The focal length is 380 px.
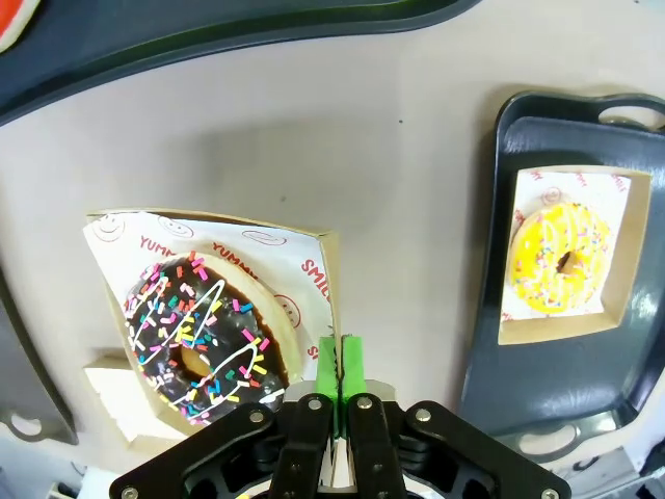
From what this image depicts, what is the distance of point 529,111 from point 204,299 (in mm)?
245

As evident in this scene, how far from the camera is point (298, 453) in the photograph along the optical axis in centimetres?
8.0

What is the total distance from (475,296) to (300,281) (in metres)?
0.216

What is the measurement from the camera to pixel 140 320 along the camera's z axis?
15.4cm

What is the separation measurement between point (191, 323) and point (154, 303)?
0.067 ft

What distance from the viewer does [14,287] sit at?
12.49 inches

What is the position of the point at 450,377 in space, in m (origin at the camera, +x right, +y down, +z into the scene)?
(0.117, 0.119, 0.351)

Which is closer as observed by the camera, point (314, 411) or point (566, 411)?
point (314, 411)

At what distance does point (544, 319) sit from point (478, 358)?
0.074 m

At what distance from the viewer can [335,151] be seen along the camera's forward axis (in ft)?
0.855

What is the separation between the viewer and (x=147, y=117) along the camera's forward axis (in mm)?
249

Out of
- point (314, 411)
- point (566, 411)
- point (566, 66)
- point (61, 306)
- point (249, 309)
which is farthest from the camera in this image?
point (566, 411)

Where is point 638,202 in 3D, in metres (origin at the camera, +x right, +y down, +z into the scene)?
(0.257, -0.048, 0.240)

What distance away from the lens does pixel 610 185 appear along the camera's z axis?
0.245m

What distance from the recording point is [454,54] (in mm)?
228

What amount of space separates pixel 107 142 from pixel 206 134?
8.9cm

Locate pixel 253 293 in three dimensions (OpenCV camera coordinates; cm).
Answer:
(-3.1, 1.3, 14.2)

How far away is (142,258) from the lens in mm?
151

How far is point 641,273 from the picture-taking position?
29.3cm

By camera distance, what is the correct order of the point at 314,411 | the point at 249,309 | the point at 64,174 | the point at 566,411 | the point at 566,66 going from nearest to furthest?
the point at 314,411 → the point at 249,309 → the point at 566,66 → the point at 64,174 → the point at 566,411

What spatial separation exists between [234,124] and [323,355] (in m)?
0.191

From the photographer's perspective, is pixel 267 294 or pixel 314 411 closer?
pixel 314 411

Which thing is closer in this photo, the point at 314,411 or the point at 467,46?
the point at 314,411
